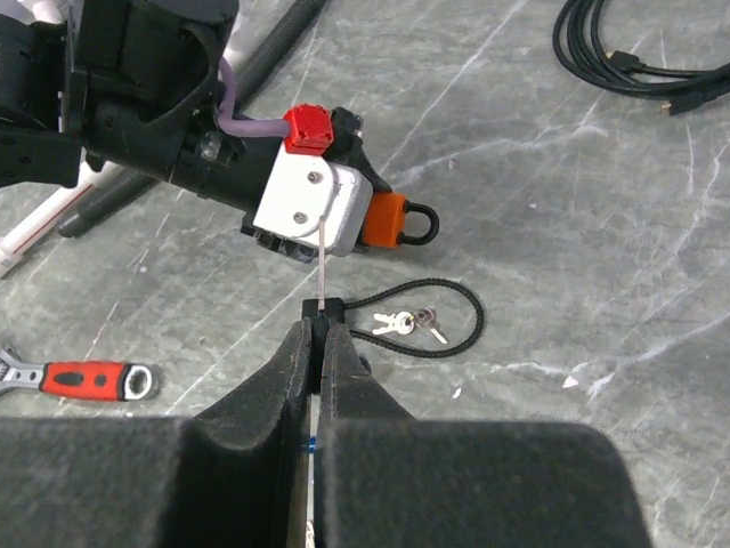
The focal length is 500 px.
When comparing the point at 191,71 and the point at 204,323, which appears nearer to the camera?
the point at 191,71

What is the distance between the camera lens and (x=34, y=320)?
1.685 ft

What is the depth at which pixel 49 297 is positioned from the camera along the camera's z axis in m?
0.519

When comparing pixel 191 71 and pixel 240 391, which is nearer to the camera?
pixel 240 391

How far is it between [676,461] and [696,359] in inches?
2.55

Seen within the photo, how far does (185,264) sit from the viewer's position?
47.4 cm

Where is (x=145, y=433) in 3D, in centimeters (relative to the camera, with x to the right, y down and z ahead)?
(-1.5, 1.1, 3.3)

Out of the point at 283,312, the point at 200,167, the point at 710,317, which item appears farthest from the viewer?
the point at 283,312

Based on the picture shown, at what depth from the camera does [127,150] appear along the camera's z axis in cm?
26.7

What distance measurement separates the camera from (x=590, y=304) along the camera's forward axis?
34.9 cm

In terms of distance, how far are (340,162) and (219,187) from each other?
9.4 centimetres

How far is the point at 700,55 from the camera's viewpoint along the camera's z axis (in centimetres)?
38.5

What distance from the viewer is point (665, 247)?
1.139 feet

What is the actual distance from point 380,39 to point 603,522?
0.524m

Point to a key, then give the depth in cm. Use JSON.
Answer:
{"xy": [403, 323], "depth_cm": 38.1}

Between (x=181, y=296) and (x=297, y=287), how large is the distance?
12.1 centimetres

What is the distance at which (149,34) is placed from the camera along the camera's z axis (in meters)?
0.221

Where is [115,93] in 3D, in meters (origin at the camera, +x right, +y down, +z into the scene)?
(-0.126, -0.091, 0.242)
